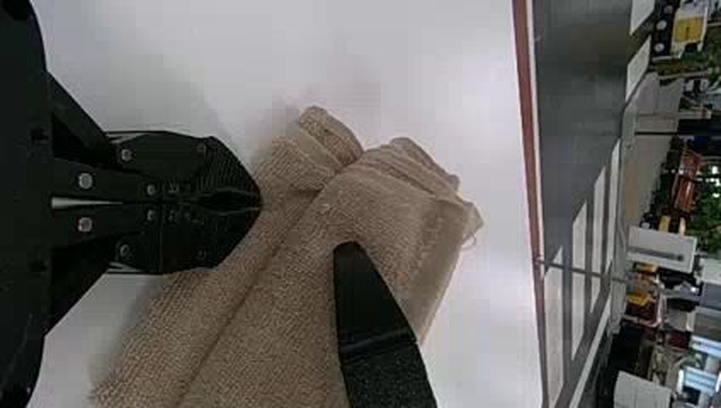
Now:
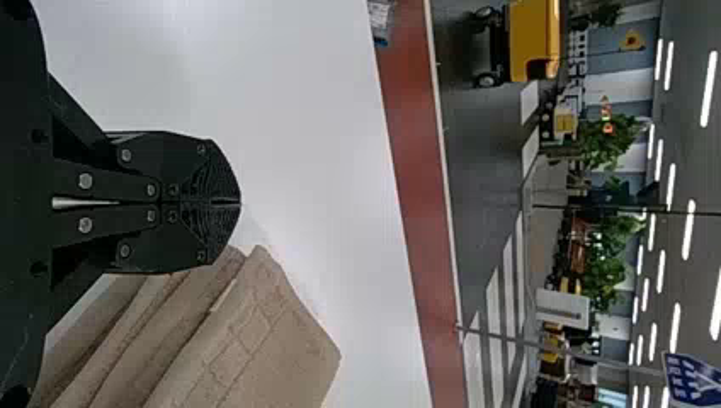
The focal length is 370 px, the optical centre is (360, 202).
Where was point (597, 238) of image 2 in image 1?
[712, 173]
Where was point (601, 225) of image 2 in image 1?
[718, 157]
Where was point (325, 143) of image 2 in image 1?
out of view
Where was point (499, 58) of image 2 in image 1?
out of view
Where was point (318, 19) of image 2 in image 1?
out of view
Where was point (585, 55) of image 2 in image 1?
out of view
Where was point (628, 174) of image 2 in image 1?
out of view
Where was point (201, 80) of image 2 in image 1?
out of view
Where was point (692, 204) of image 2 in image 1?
out of view
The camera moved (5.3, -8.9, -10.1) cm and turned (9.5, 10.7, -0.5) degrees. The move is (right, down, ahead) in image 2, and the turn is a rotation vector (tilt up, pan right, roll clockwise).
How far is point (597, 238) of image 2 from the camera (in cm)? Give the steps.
In image 1: (712, 173)
Lens distortion: small
With the camera's turn undone = (712, 173) rotated by (-9.5, -10.7, 0.5) degrees = (599, 237)
Parallax in x = 599 - 597 = 2 px, too small to triangulate
Depth by eye ~ 1016.5 cm
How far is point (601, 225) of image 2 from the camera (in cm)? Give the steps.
In image 1: (718, 157)
Lens distortion: small
With the camera's turn undone = (718, 157) rotated by (-9.5, -10.7, 0.5) degrees = (602, 223)
Parallax in y = 223 - 225 = -2 px, too small to triangulate
Depth by eye ~ 1024.0 cm
